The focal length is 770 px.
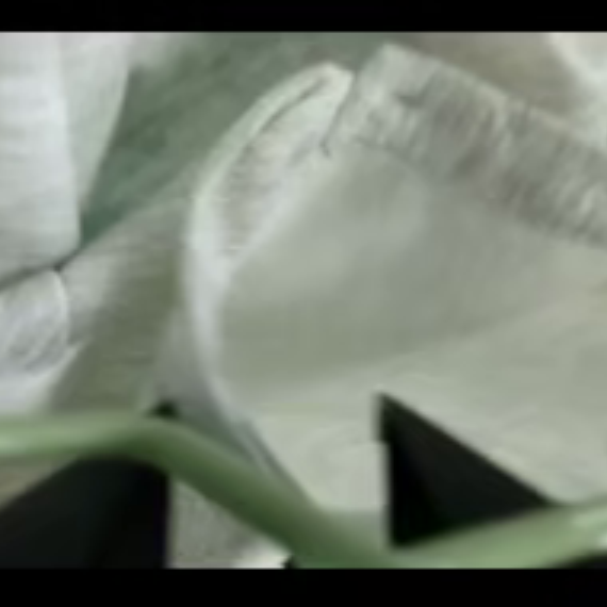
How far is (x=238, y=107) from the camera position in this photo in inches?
7.82

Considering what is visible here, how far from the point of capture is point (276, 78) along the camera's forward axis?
20.5 centimetres

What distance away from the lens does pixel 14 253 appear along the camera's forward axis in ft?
0.452

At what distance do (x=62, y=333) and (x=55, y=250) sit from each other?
17mm

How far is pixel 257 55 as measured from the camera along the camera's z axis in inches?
7.67

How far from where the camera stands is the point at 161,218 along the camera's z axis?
0.585 feet

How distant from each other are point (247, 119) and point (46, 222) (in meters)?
0.081

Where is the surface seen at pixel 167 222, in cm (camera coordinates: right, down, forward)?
(-3.2, -1.9, 18.0)

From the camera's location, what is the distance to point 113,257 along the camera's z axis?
0.168m

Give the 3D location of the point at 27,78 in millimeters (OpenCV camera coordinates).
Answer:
(-40, -32, 108)

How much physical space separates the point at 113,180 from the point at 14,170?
0.052 m

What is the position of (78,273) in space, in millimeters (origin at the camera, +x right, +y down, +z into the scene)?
(-48, -6, 161)

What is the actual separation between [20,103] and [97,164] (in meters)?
0.056

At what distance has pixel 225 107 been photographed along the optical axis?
0.195 meters

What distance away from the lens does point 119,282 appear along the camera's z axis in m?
0.170

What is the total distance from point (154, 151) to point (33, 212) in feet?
0.179

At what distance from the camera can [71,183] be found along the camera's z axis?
13.7cm
